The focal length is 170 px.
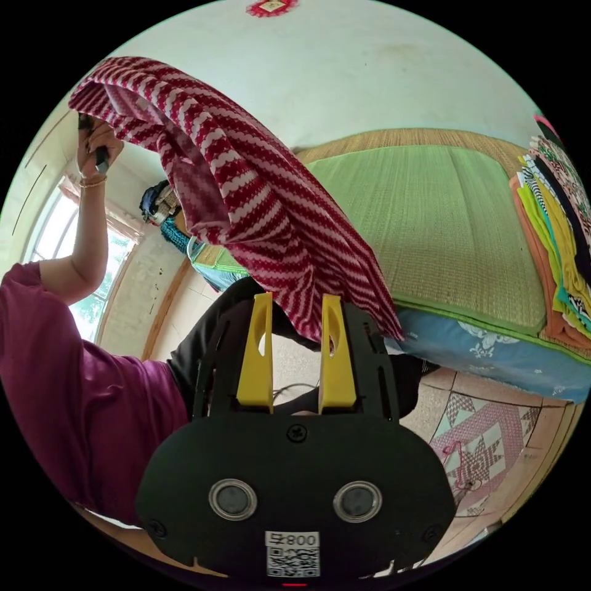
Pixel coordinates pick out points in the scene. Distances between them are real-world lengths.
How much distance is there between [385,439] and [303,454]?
27 millimetres

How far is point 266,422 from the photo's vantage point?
0.154 ft

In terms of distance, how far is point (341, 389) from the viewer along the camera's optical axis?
63 millimetres

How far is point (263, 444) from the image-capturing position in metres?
0.041

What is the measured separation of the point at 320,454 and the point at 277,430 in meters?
0.015

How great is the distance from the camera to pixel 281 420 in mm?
48

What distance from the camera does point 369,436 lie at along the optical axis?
0.140 ft

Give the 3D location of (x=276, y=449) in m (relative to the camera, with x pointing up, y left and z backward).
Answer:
(-0.044, 0.006, -0.040)

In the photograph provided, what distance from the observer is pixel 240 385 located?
64 mm

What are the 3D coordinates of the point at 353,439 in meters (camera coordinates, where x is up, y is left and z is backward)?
(-0.043, -0.017, -0.042)

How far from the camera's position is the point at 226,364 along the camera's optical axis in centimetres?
7.1

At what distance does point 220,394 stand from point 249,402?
1.2 centimetres

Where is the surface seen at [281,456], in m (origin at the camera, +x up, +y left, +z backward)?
(-0.046, 0.005, -0.038)

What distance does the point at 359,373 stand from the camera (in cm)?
6.9

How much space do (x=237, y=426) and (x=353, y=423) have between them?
38mm

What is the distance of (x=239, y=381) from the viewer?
0.065m
